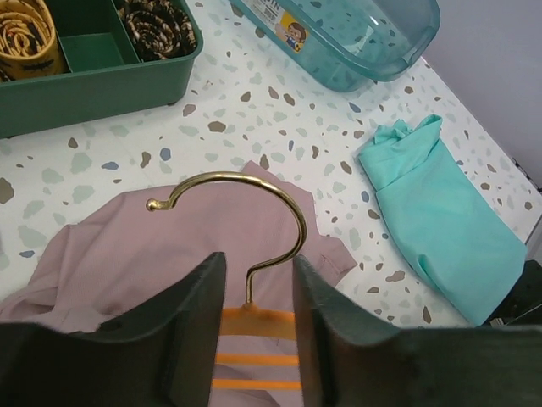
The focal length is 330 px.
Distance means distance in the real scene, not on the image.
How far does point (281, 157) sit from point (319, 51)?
0.472 feet

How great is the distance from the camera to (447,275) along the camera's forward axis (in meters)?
0.41

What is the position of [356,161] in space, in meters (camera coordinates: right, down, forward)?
(0.109, -0.061, 0.449)

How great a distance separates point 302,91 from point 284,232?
21.5cm

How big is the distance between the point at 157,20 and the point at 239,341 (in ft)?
1.11

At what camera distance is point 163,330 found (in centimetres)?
6.7

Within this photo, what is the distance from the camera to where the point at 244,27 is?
0.46 m

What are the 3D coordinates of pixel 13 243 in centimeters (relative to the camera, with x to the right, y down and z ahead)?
(-23.2, 3.3, 28.8)

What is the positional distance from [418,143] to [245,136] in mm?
230

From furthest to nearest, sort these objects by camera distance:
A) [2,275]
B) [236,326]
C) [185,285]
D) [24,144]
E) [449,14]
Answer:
[449,14], [24,144], [2,275], [236,326], [185,285]

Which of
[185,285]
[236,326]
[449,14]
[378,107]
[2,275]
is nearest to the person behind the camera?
[185,285]

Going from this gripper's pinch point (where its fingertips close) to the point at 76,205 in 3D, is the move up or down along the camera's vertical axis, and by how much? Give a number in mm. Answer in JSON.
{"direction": "up", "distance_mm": 25}

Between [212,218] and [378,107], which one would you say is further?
[378,107]

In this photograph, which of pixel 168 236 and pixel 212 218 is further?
pixel 212 218

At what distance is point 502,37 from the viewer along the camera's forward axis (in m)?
0.53

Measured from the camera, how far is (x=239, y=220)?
1.147ft

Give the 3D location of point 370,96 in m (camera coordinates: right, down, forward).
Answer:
(0.143, -0.167, 0.500)

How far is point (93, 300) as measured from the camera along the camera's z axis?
0.867 ft

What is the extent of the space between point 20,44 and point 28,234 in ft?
0.60

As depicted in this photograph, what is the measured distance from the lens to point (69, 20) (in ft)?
1.15

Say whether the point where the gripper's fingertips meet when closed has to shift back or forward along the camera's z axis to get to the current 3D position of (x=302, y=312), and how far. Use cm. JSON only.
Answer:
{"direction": "back", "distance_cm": 5.5}

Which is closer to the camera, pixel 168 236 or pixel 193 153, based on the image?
pixel 168 236

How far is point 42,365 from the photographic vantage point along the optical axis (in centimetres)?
3.5

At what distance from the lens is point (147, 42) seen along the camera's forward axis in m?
0.34

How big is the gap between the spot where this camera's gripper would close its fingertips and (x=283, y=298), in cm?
21.4

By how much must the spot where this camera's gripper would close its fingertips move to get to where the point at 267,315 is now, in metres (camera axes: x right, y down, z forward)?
(0.004, 0.029, 0.015)

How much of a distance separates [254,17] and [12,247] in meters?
0.39
